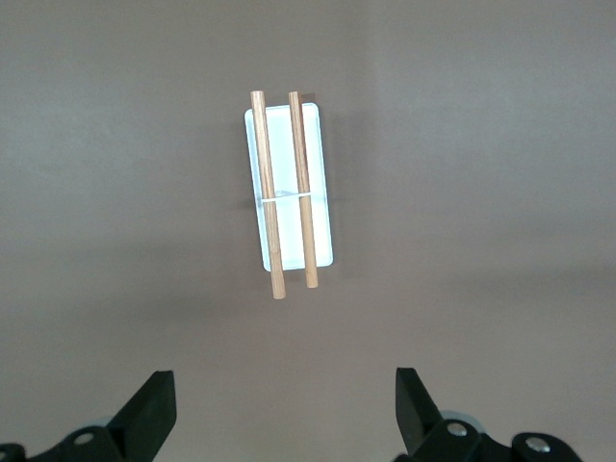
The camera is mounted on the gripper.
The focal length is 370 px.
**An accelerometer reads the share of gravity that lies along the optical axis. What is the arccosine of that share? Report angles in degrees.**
9

